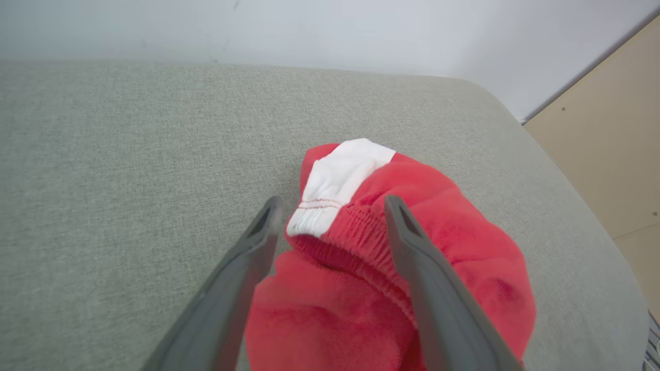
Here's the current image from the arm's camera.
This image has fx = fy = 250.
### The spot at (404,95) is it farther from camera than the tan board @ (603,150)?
No.

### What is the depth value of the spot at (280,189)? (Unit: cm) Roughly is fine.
19 centimetres.

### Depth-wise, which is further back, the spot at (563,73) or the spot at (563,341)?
The spot at (563,73).

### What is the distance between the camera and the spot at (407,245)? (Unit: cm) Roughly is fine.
8 centimetres.

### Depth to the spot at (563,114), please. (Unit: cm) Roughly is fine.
94 centimetres.

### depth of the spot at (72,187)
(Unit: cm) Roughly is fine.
14 centimetres.

